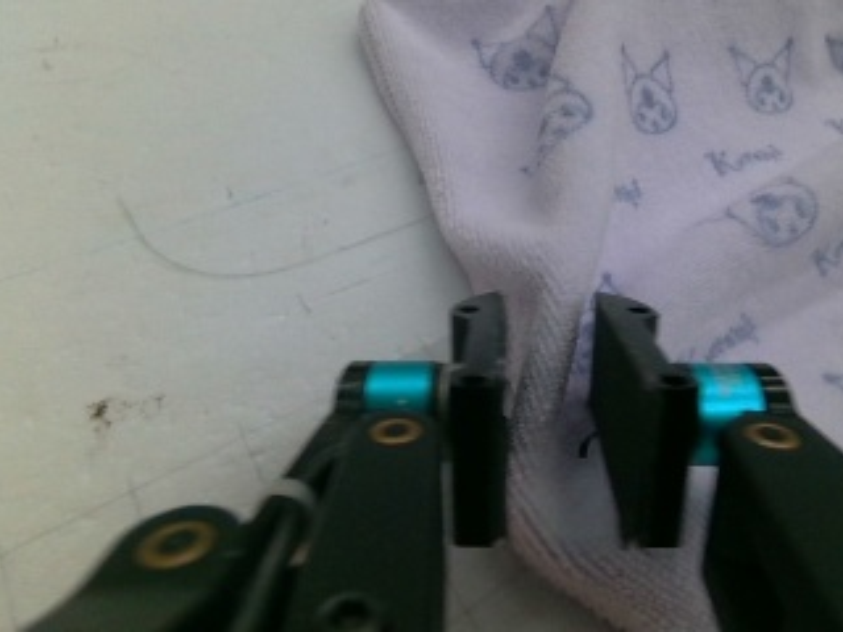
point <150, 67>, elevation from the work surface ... 0.0 cm.
